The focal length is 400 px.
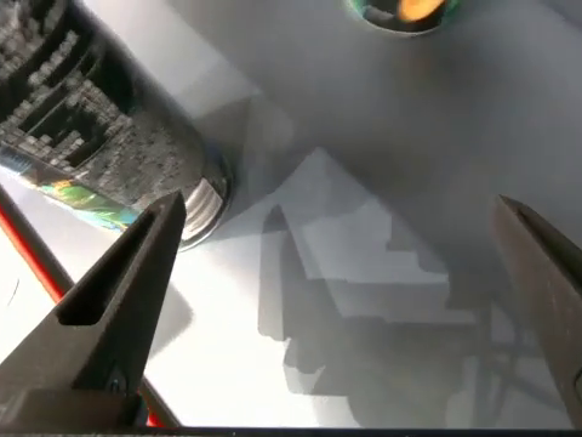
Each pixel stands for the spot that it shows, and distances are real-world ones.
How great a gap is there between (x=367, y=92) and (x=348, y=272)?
4.28 inches

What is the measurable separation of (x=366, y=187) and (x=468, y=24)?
0.128 m

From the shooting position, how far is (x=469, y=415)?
0.179 metres

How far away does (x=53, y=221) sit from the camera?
222 mm

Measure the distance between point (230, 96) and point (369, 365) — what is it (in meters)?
0.171

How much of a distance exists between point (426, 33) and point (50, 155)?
0.740 ft

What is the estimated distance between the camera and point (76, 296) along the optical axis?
83 millimetres

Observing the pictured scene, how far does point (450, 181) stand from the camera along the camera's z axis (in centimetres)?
21.4

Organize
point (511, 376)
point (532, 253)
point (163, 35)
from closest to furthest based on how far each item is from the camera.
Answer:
1. point (532, 253)
2. point (511, 376)
3. point (163, 35)

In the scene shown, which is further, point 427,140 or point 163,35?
point 163,35

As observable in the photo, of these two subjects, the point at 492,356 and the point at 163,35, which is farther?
the point at 163,35

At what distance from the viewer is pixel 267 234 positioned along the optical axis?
0.214m

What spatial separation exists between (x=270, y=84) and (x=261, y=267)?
0.113 m

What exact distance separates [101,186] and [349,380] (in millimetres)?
139

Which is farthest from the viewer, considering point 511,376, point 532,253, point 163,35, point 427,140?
point 163,35

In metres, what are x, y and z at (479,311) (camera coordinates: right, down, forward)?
(0.094, 0.046, 0.193)

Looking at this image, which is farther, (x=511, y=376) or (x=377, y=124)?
(x=377, y=124)

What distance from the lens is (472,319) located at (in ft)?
0.630

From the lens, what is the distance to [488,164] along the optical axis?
21.5cm

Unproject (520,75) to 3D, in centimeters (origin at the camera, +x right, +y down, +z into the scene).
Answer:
(13.7, -8.5, 22.8)

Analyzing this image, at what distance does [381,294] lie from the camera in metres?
0.199

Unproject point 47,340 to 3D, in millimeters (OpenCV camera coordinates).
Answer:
(-44, 22, 74)

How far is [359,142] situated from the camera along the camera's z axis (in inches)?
8.90
